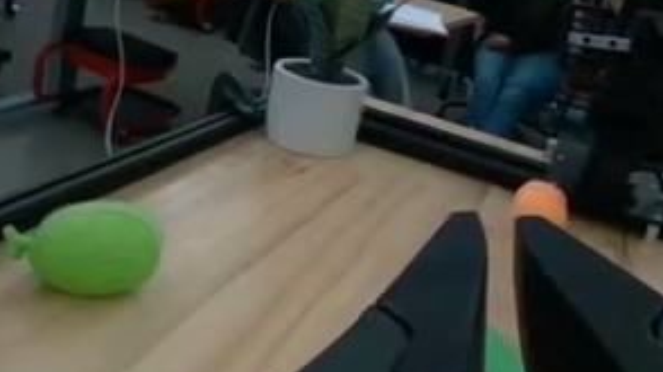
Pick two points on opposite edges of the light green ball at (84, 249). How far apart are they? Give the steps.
True size ≈ 5.5 cm
Edge pixels: (79, 203), (91, 297)
Apparent size = √((91 - 79)² + (297 - 203)²) = 95 px
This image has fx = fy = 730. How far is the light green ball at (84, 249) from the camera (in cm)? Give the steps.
Distance from the camera = focal length × true size / apparent size = 730 × 5.5 / 95 = 42.3 cm
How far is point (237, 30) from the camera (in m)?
3.602
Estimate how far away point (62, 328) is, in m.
0.385
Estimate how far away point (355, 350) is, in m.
0.066
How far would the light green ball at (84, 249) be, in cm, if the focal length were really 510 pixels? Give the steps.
Distance from the camera = focal length × true size / apparent size = 510 × 5.5 / 95 = 29.5 cm
